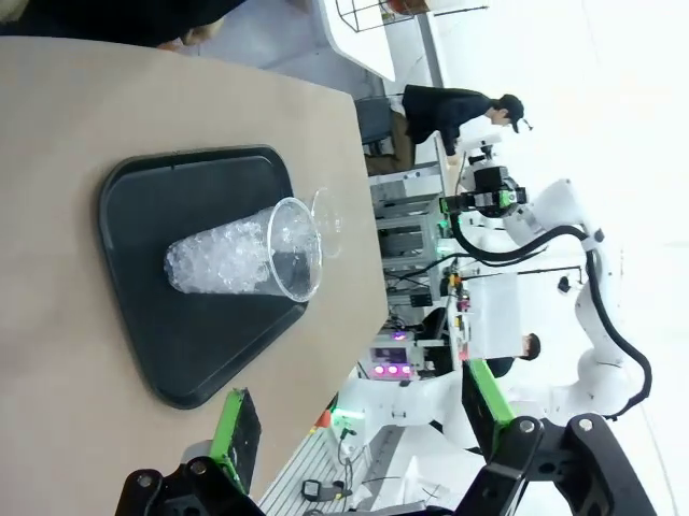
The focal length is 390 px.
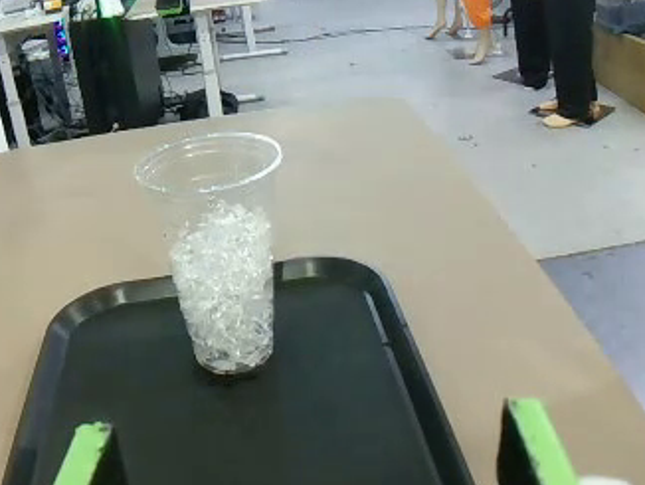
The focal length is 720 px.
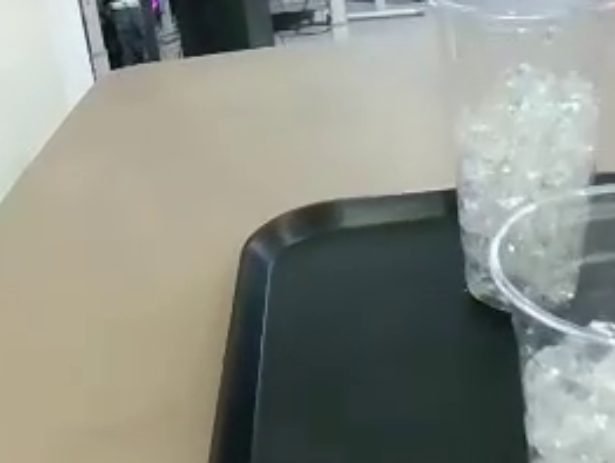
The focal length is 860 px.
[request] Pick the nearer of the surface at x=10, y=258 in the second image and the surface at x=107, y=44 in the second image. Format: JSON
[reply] {"estimate": "surface at x=10, y=258 in the second image"}
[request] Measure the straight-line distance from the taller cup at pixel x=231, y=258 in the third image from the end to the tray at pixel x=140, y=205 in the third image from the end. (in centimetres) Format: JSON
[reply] {"estimate_cm": 12.0}
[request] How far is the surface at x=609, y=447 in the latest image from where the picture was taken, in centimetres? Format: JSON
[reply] {"estimate_cm": 22.1}
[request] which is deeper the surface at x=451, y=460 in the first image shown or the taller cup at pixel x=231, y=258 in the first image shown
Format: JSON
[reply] {"estimate": "surface at x=451, y=460 in the first image shown"}
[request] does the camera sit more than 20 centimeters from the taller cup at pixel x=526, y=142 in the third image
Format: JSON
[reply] {"estimate": true}
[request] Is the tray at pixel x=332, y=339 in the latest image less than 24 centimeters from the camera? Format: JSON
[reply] {"estimate": false}
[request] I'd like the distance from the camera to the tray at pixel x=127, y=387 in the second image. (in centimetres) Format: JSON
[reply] {"estimate_cm": 46.7}
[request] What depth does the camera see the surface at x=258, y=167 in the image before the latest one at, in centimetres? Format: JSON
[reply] {"estimate_cm": 44.6}
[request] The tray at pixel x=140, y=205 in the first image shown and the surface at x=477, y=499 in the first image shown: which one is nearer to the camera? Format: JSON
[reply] {"estimate": "surface at x=477, y=499 in the first image shown"}
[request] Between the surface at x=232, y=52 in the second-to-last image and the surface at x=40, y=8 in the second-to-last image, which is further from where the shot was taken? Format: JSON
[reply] {"estimate": "surface at x=232, y=52 in the second-to-last image"}
